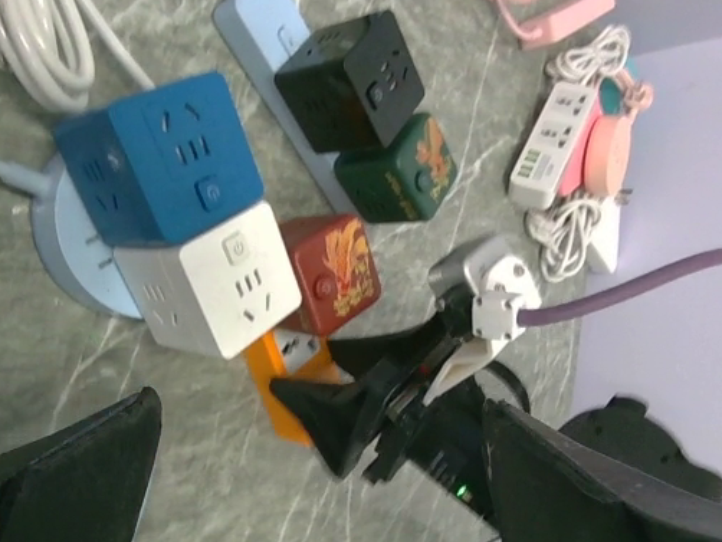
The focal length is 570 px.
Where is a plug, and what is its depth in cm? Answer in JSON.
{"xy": [160, 161], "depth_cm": 22.9}
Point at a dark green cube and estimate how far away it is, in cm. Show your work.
Location: (396, 183)
Edge pixels: (354, 203), (449, 152)
Size in pixels = sqrt((449 - 354)^2 + (203 - 152)^2) = 108 px
True size: about 7.4 cm
Distance = focal length * true size / size in pixels = 570 * 7.4 / 108 = 39.1 cm
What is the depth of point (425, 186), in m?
0.37
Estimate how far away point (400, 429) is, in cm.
29.0
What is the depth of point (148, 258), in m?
0.26
